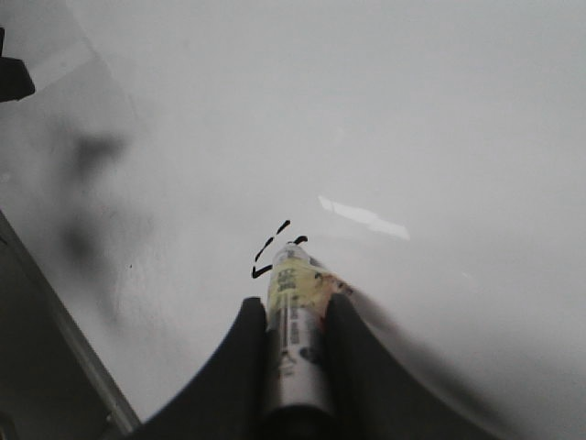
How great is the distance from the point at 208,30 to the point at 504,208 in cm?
20.5

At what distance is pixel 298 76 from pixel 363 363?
0.528 feet

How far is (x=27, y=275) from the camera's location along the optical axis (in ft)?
1.562

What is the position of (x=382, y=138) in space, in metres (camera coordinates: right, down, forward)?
(0.034, -0.028, 0.178)

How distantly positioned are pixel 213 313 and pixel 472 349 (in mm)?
145

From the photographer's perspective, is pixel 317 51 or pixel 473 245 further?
pixel 317 51

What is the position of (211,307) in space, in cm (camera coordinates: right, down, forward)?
(-4.7, 5.4, 25.1)

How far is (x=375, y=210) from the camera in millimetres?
177

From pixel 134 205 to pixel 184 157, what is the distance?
0.074m

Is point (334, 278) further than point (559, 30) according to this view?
Yes

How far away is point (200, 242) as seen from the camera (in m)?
0.264

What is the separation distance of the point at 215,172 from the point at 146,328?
124mm

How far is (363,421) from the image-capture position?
0.066 meters

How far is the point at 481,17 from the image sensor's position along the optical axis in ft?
0.505

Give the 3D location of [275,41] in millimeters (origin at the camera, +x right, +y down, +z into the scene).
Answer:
(-11, -85, 227)

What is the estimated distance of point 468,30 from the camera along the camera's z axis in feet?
0.514

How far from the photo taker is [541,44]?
0.140m

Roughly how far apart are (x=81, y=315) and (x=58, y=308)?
0.051 m

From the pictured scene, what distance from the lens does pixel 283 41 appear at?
22.3 centimetres

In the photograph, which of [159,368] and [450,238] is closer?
[450,238]

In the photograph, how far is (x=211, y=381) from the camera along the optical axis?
0.077 m

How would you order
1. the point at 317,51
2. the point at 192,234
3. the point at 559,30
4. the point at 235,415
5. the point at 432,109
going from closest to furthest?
the point at 235,415 < the point at 559,30 < the point at 432,109 < the point at 317,51 < the point at 192,234

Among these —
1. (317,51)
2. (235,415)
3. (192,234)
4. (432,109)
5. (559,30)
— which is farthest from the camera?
(192,234)
